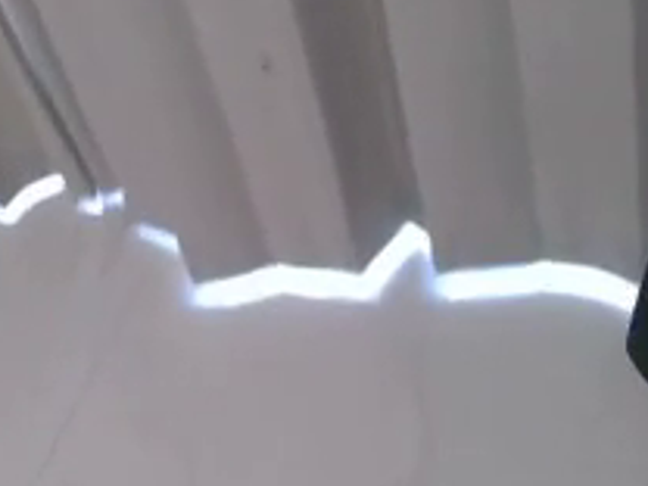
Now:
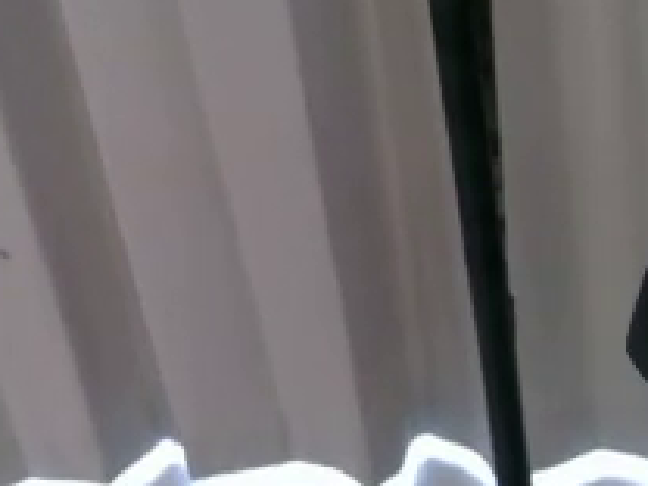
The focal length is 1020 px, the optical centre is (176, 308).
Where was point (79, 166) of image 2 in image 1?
out of view
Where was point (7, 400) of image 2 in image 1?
[265, 190]
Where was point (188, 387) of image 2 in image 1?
[445, 193]
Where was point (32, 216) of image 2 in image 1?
[306, 24]
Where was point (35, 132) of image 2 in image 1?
out of view
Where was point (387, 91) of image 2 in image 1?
out of view
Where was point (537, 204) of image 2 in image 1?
out of view
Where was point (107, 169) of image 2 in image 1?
out of view
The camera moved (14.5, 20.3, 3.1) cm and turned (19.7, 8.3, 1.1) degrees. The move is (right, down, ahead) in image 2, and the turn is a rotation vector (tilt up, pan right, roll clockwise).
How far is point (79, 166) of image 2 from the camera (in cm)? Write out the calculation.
Match in image 1: out of view, so can't triangulate
Depth ~ 122.2 cm
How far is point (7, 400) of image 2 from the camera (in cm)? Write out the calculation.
Match in image 1: (265, 190)
Lens distortion: small
Without the rotation = (265, 190) rotated by (-19.7, -8.3, -1.1) degrees = (117, 546)
Shift in y = 546 - 400 = 146 px
Pixels from centre = 546 - 308 = 238 px
Depth = (focal length * move down - pixels from centre * move ahead) / shift = (1020 * 20.3 - 238 * 3.1) / 146 = (20706 - 737.8) / 146 = 19968.2 / 146 = 136.8 cm
